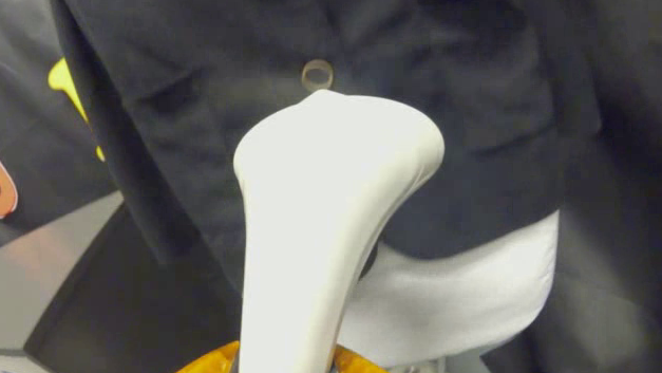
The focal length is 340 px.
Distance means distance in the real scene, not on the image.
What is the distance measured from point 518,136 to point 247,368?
26.3 centimetres

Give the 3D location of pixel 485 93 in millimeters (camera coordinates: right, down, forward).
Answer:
(122, -84, 238)

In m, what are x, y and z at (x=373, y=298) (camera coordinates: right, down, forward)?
(0.043, 0.123, 0.312)

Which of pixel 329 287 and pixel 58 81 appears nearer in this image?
pixel 329 287

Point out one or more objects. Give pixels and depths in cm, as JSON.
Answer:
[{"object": "white mannequin torso", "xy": [461, 295], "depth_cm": 29.9}, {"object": "white garment steamer", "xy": [310, 247], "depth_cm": 12.0}]

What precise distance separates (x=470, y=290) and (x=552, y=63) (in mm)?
256

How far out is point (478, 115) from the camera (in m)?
0.24

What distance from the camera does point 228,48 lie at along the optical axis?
23.1 centimetres

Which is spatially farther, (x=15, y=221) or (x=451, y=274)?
(x=15, y=221)

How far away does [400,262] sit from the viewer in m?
0.30

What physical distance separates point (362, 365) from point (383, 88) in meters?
0.21

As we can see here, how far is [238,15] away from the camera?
0.22 meters

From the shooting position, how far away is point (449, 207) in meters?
0.27

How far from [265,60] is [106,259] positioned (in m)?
0.30

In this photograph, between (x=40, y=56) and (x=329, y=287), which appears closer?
(x=329, y=287)

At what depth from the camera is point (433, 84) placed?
0.24m

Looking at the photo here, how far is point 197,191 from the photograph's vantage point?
0.28 m

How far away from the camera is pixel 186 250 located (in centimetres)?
37.9
